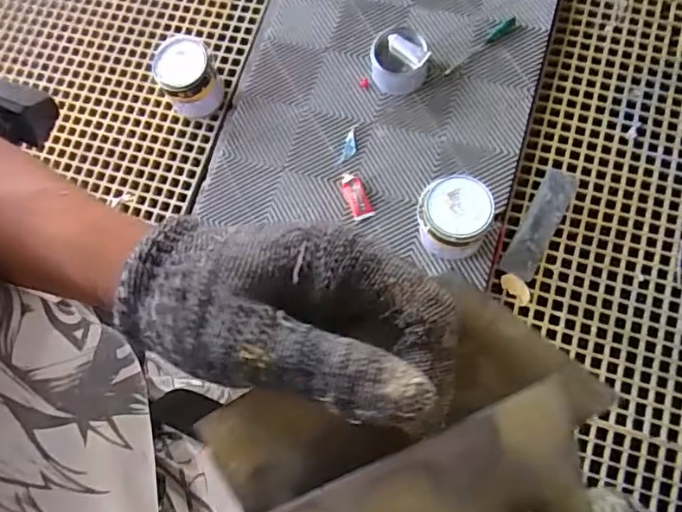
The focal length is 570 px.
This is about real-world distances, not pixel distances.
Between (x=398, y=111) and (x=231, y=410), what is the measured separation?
136.2 cm

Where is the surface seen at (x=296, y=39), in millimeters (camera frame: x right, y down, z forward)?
(-128, -612, 1605)

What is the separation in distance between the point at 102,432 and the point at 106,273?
13.2cm

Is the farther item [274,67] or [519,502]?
[274,67]

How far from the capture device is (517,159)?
1450 mm

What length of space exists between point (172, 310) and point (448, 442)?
0.108 metres

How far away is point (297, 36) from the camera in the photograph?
1609 mm

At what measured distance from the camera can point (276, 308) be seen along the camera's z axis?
20.1cm

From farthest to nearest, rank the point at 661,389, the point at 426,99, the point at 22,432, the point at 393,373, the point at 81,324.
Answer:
the point at 426,99
the point at 81,324
the point at 22,432
the point at 661,389
the point at 393,373

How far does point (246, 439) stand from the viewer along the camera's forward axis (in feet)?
0.742

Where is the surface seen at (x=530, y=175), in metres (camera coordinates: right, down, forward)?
(0.477, -0.204, 1.458)

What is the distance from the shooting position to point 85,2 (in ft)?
5.965

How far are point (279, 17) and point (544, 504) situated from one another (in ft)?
5.375

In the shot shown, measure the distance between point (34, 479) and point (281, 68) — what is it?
4.838 feet

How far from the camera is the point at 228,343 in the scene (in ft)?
0.640

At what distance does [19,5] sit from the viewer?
181.1 centimetres

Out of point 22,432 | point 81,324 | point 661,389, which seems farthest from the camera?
point 81,324

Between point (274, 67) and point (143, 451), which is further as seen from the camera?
point (274, 67)

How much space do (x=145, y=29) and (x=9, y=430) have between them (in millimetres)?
1711

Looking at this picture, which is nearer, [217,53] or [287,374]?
[287,374]

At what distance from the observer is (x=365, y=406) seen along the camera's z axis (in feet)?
0.605

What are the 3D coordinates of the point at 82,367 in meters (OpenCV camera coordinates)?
(-0.148, 0.064, 0.319)

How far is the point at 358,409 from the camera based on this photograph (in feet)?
0.609
